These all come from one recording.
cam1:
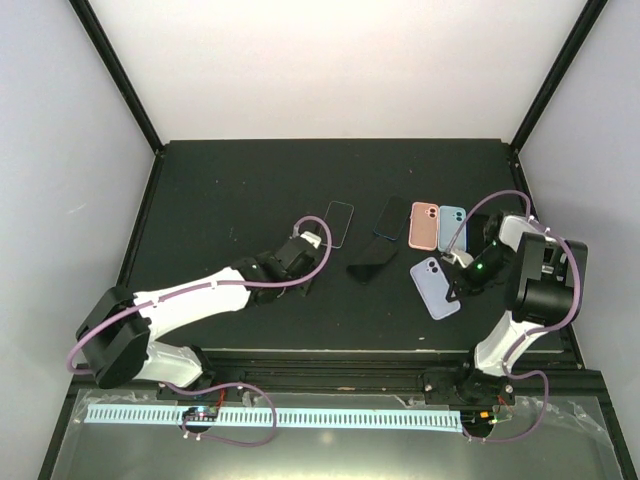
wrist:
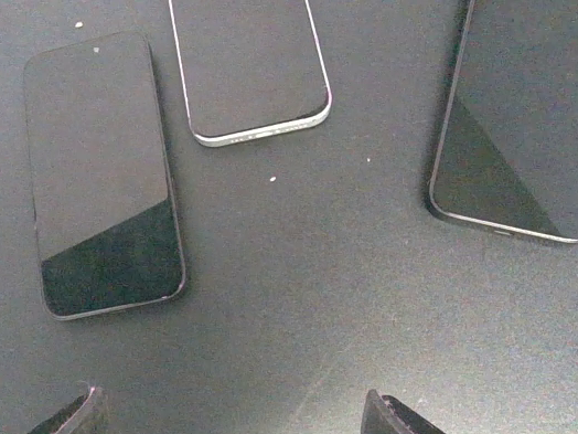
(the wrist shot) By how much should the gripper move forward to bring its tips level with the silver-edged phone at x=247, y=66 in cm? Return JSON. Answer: {"value_cm": 17.3}
